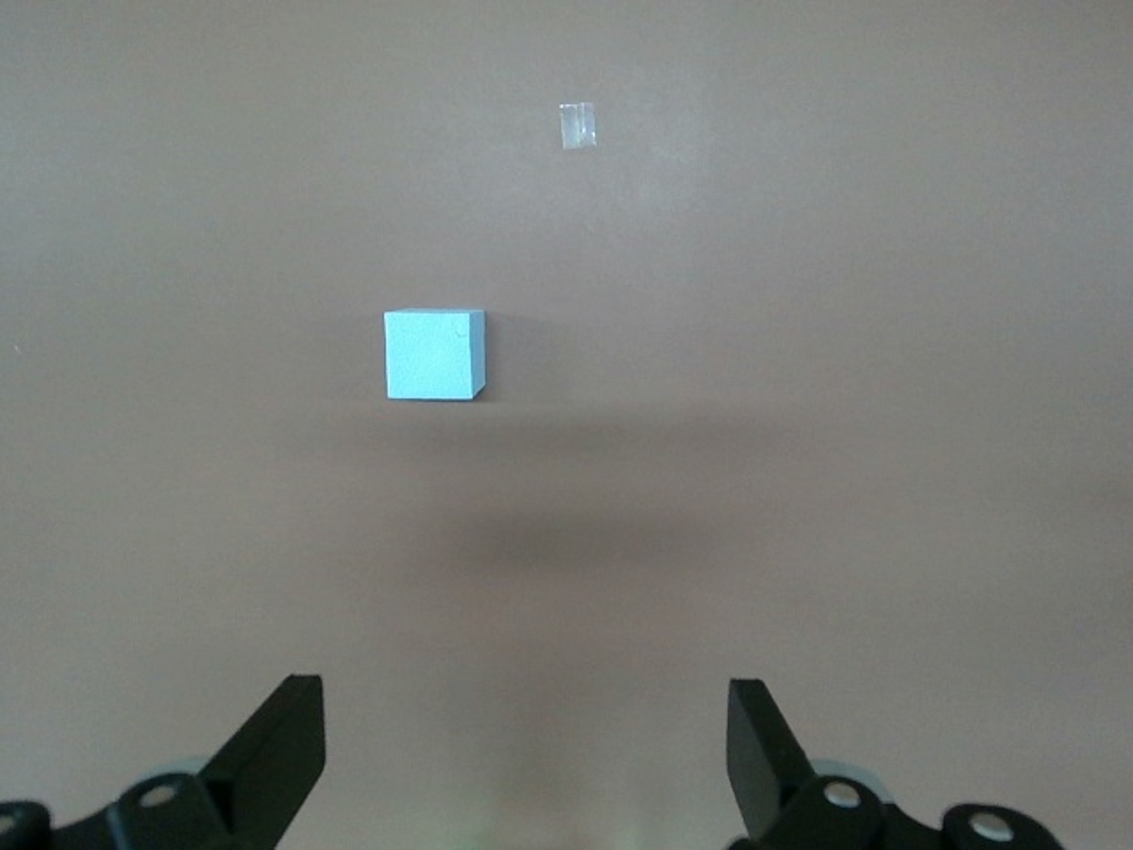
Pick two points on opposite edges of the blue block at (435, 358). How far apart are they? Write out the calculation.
Real size ≈ 6.1 cm
Edges: (435, 310), (435, 399)
Size in the image = 399 - 310 = 89 px
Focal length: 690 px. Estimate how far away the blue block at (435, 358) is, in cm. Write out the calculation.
Distance = focal length * real size / size in the image = 690 * 6.1 / 89 = 47.3 cm
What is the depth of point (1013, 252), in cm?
49.9
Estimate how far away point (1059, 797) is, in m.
0.613
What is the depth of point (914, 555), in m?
0.562
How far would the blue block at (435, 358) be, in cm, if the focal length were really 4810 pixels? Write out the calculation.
Distance = focal length * real size / size in the image = 4810 * 6.1 / 89 = 329.7 cm
